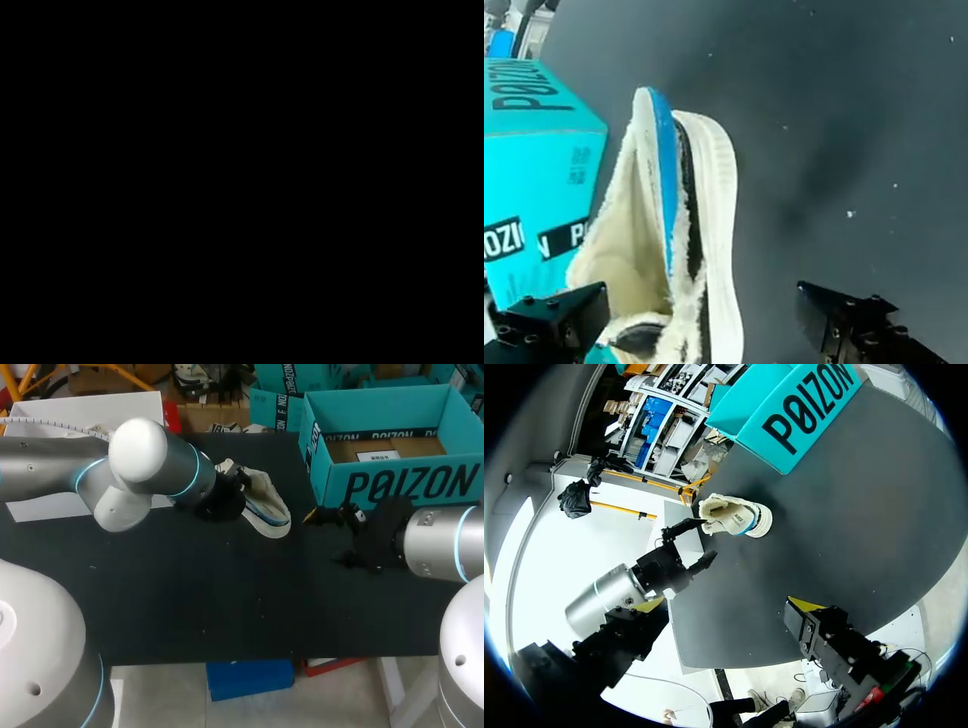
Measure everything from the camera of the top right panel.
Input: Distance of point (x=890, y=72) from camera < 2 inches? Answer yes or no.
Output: no
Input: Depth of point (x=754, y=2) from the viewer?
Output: It's about 16.1 centimetres away.
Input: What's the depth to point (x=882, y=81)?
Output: Estimated at 12.5 centimetres.
